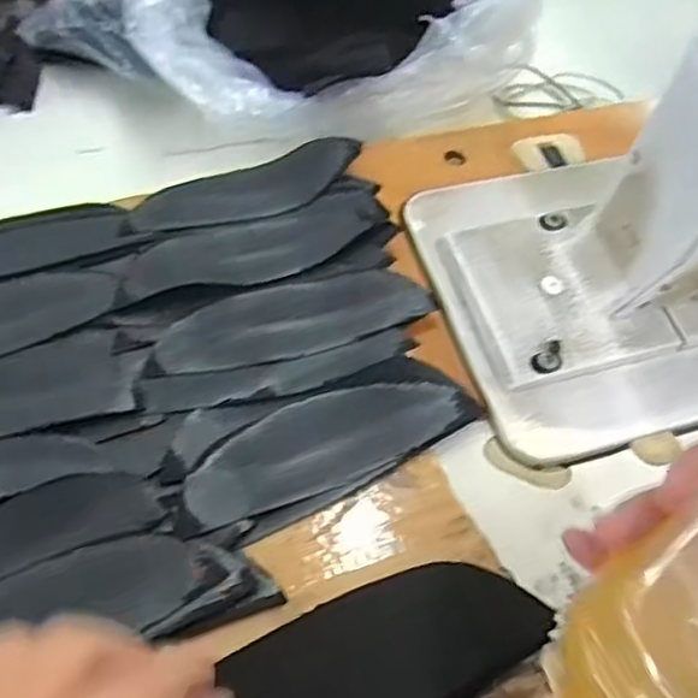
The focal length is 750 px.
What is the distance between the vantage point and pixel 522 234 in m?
0.413

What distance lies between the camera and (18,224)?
44.3 centimetres

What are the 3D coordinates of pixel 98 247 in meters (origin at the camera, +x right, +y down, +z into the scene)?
(-0.140, -0.057, 0.419)

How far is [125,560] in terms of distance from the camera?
0.997 feet

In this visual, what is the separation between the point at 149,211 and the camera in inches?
17.47

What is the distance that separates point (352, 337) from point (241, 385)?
6.2 centimetres

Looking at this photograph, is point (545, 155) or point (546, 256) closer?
point (546, 256)

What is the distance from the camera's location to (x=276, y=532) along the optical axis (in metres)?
0.322

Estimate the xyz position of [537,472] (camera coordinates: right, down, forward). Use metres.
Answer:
(0.090, 0.059, 0.357)

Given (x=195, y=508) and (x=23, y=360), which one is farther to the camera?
(x=23, y=360)

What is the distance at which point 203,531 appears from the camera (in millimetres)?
318

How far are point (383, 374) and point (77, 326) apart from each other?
157 mm

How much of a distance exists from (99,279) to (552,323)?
24.1 centimetres

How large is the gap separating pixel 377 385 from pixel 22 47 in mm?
382

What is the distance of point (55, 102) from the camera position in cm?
52.2

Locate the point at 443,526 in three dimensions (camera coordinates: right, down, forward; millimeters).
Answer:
(42, 78, 329)

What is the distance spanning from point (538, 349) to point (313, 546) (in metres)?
0.150

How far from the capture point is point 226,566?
1.008 ft

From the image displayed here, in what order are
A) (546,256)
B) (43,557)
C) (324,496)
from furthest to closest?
(546,256), (324,496), (43,557)

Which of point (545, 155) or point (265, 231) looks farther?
point (545, 155)

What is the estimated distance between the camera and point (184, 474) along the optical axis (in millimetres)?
333

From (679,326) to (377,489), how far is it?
0.190 m

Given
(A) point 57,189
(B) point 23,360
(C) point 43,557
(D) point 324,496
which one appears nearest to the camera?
(C) point 43,557
